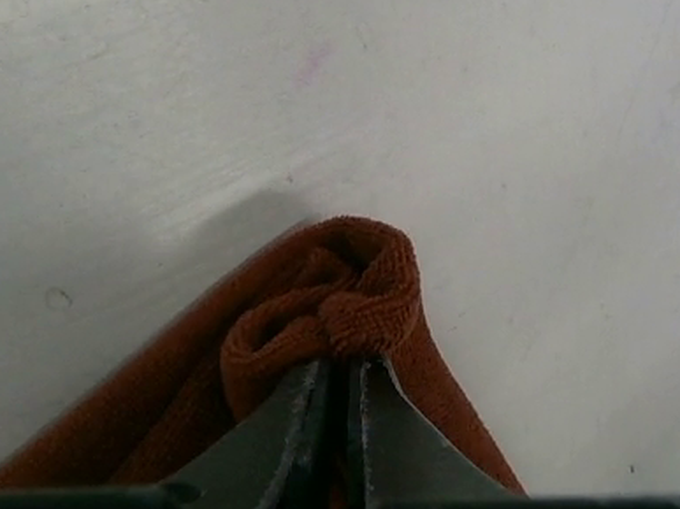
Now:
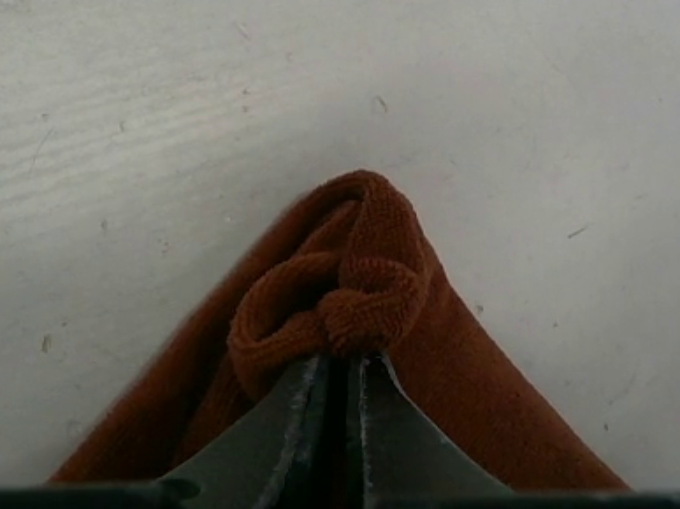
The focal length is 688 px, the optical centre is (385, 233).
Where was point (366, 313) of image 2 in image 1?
moved
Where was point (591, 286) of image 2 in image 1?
hidden
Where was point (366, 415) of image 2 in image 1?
on the gripper
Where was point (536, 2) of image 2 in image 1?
[319, 96]
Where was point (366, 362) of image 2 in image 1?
on the gripper
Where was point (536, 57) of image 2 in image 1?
[317, 173]
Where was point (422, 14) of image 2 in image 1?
[123, 157]
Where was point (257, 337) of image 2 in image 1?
moved
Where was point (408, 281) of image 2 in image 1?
moved
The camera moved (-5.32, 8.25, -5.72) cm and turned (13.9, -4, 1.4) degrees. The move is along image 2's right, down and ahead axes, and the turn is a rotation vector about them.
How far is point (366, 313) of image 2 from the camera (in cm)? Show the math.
Match in image 1: it moved, so can't triangulate
Depth ≈ 13.1 cm
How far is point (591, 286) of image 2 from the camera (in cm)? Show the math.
Match in image 1: hidden, so can't triangulate
Depth ≈ 22.8 cm
